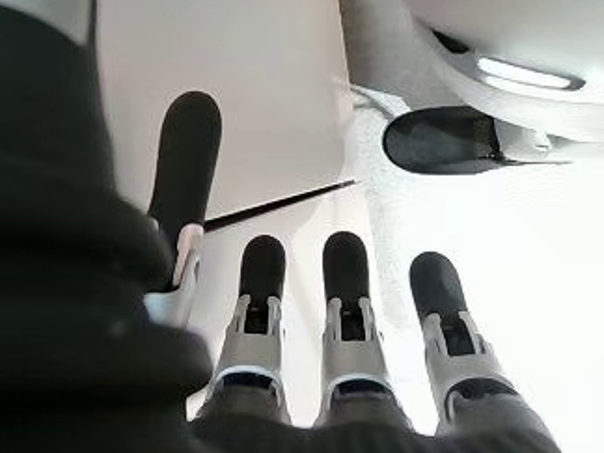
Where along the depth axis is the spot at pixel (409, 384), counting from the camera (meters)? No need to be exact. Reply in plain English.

Along the camera's viewing axis, the spot at pixel (409, 384) is 0.59 m out.

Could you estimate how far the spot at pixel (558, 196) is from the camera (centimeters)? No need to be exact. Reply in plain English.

The estimated depth of the spot at pixel (558, 196) from the camera is 54 cm.

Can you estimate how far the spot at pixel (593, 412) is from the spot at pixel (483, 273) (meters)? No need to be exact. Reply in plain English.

Measured in 3D, the distance from the spot at pixel (483, 273) to the spot at pixel (593, 412) is 0.15 m.

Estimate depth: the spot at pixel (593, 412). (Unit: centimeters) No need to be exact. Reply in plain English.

In this image, the depth of the spot at pixel (593, 412) is roughly 57 cm.

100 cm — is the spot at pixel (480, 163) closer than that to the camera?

yes

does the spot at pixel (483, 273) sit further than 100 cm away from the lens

no

